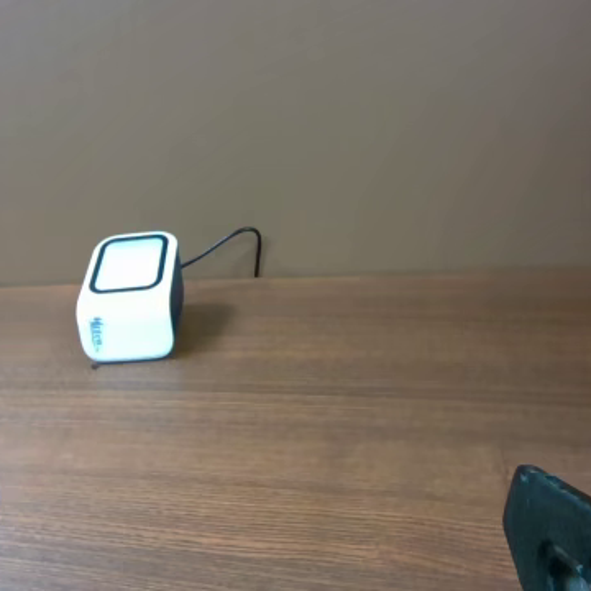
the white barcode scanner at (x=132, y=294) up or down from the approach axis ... down
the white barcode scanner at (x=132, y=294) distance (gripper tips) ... 41.1 centimeters
